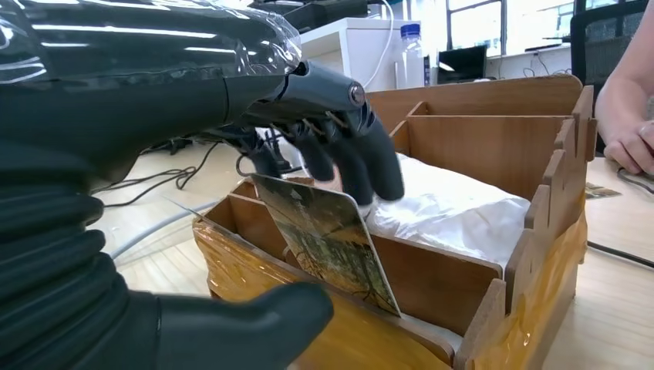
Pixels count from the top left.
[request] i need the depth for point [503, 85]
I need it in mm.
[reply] Approx. 192mm.
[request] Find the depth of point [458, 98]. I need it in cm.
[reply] Approx. 21.4cm.
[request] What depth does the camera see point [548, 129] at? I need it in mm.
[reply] Approx. 168mm.
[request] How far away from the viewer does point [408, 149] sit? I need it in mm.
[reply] Approx. 231mm.
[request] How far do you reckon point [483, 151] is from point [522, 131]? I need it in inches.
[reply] Approx. 0.9in.
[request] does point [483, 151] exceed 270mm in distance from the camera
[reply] No.
